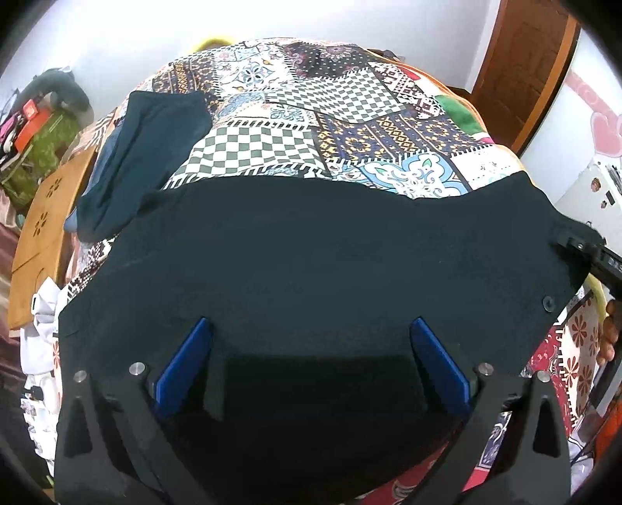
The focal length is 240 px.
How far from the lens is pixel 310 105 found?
34.6 cm

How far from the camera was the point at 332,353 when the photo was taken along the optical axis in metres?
0.114

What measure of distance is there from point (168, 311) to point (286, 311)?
0.073m

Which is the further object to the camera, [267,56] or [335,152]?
[267,56]

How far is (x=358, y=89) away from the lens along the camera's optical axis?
41.7 centimetres

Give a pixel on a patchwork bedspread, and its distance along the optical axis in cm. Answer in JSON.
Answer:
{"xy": [292, 117], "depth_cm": 31.1}

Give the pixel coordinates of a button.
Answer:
[549, 302]

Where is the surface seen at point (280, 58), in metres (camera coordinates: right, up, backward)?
(-0.084, 0.516, -0.485)

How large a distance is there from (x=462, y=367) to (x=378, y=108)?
457 mm

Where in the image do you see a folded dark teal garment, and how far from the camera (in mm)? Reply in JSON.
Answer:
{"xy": [144, 155], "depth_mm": 313}

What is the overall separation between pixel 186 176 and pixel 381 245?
0.201 metres

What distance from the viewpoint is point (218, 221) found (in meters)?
0.166

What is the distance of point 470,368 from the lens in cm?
6.5

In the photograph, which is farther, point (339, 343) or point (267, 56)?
point (267, 56)

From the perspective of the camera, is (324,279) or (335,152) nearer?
(324,279)

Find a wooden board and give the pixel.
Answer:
(47,218)

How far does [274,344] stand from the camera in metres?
0.117

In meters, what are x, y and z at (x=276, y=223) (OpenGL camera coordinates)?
(-0.024, 0.019, -0.165)

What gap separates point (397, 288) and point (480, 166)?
26.3 centimetres

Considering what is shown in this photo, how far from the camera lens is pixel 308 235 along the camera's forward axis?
16.0 centimetres

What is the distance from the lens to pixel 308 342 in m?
0.118
